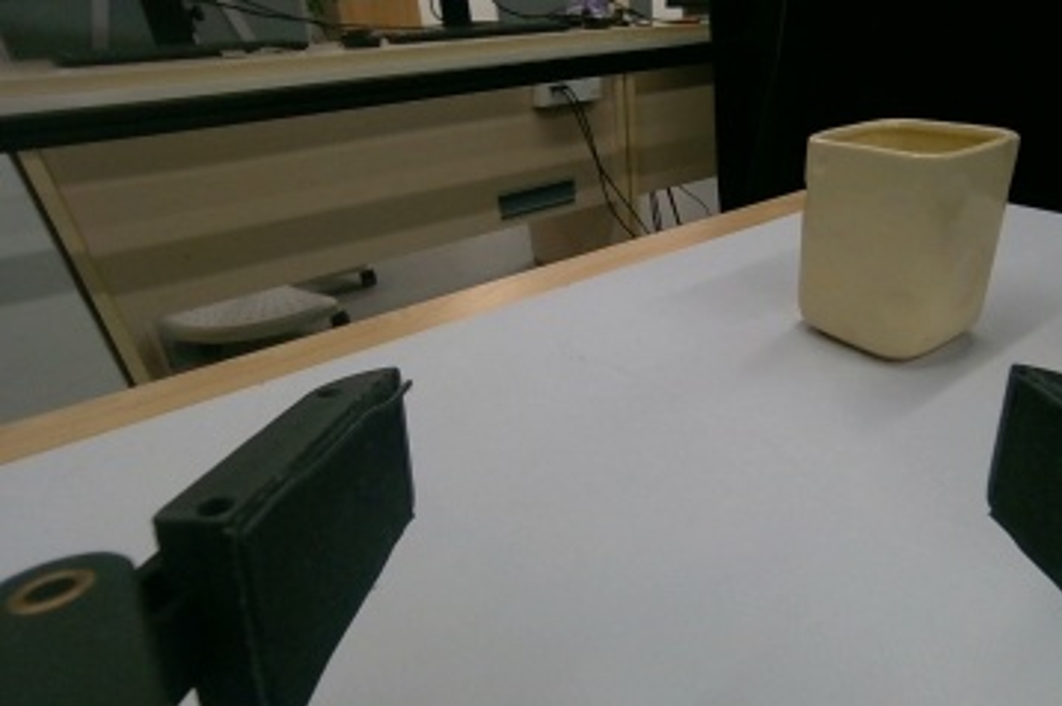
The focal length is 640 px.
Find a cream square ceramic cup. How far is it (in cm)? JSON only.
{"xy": [909, 176], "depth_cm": 28.6}
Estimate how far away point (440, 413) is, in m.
0.314
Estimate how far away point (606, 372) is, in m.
0.343
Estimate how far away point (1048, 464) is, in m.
0.084
